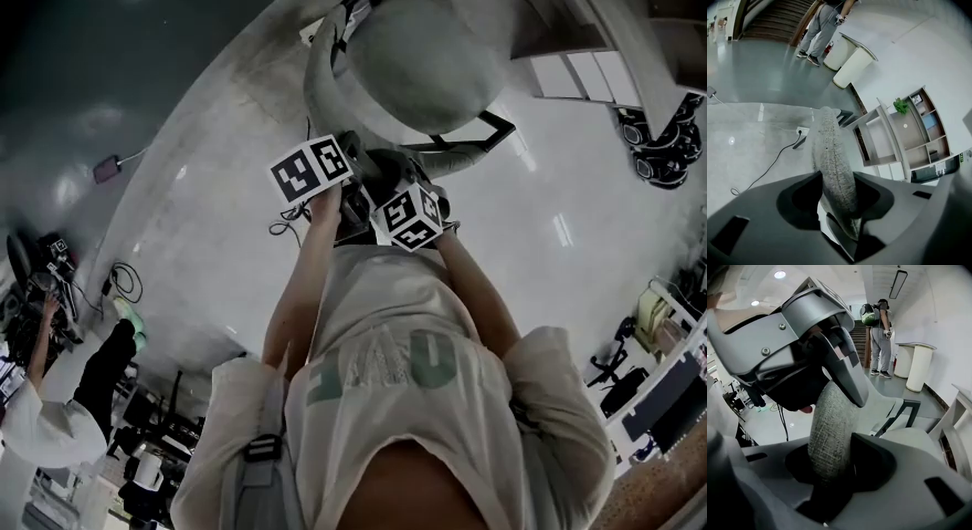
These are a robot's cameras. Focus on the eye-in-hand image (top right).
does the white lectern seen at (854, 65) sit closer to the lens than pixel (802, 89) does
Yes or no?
no
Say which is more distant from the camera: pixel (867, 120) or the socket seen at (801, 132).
pixel (867, 120)
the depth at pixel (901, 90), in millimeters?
about 886 mm
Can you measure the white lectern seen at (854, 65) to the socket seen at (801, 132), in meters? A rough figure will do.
about 1.21 m
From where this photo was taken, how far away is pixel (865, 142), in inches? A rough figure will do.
about 46 in
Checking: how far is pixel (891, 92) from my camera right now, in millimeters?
about 991 mm
